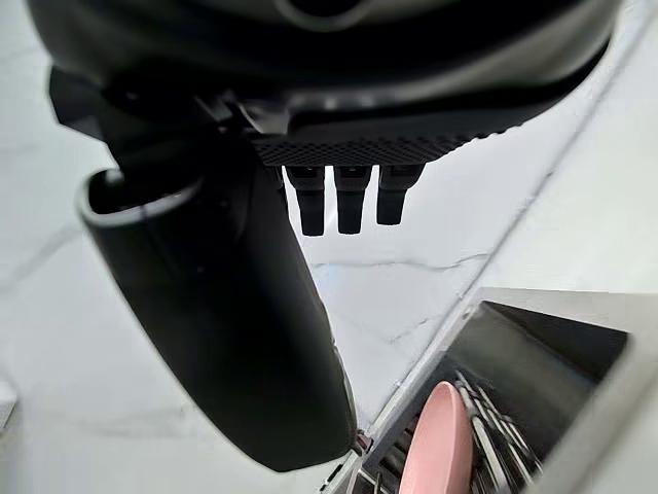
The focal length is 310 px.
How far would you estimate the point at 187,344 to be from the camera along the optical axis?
2.36 inches

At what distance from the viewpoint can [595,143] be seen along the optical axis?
46.1cm

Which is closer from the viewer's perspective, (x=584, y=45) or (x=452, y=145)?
(x=584, y=45)

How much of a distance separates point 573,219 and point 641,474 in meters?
0.348

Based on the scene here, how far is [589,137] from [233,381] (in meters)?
0.666

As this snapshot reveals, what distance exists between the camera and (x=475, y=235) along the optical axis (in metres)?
0.589

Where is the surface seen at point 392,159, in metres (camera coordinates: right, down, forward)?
(0.015, -0.023, 0.078)

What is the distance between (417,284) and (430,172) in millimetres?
226

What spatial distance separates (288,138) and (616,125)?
564 mm

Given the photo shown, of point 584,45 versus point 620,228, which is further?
point 620,228

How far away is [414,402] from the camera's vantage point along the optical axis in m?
0.456

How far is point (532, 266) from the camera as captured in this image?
0.420m

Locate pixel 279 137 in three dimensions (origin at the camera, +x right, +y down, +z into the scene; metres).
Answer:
(-0.011, -0.022, 0.062)

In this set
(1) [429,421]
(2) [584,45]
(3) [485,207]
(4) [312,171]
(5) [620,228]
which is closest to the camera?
(2) [584,45]

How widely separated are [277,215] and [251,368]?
0.033 metres

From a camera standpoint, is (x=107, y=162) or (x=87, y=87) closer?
(x=87, y=87)

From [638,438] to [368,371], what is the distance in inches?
20.66

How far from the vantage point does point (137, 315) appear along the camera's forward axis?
0.057 metres

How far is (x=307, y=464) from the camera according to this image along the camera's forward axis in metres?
0.087

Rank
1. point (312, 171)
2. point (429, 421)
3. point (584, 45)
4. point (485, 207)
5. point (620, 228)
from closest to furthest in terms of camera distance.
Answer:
point (584, 45) → point (312, 171) → point (620, 228) → point (429, 421) → point (485, 207)

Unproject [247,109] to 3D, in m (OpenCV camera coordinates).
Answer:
(-0.015, -0.024, 0.052)

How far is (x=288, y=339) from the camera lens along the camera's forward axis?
65mm

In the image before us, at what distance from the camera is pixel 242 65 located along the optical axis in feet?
0.149
